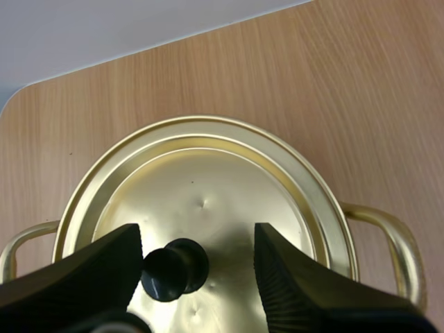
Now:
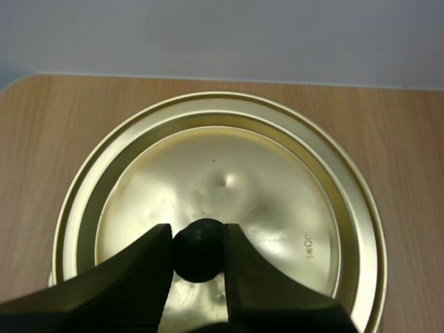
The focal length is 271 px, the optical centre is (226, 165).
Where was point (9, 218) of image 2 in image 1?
[32, 240]
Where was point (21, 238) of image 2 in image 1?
[45, 258]
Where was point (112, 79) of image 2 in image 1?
[93, 69]
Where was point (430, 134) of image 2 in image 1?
out of view
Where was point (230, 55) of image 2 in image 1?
out of view
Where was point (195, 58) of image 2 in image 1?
[166, 11]
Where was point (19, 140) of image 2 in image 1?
[24, 160]
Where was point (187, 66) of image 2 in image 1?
[162, 25]
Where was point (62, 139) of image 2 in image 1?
[60, 149]
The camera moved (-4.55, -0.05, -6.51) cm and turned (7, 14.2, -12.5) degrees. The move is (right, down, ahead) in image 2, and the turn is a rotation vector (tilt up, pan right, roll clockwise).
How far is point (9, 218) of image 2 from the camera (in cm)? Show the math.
Match in image 1: (32, 240)
Lens distortion: small
With the camera's turn undone = (32, 240) rotated by (-7, -14.2, 12.5) degrees = (-128, 236)
Parallax in x = -128 − 9 = -137 px
Pixels from centre = -128 − 226 = -354 px
Depth = (focal length × move right − pixels from centre × move ahead) / parallax = (271 × (-4.55) − (-354) × (-6.51)) / (-137) = (-1233.05 − 2304.54) / (-137) = -3537.59 / (-137) = 25.8 cm
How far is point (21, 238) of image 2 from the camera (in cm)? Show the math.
Match in image 1: (45, 258)
Lens distortion: small
With the camera's turn undone = (45, 258) rotated by (-7, -14.2, 12.5) degrees = (-115, 262)
Parallax in x = -115 − 21 = -136 px
Pixels from centre = -115 − 226 = -341 px
Depth = (focal length × move right − pixels from centre × move ahead) / parallax = (271 × (-4.55) − (-341) × (-6.51)) / (-136) = (-1233.05 − 2219.91) / (-136) = -3452.96 / (-136) = 25.4 cm
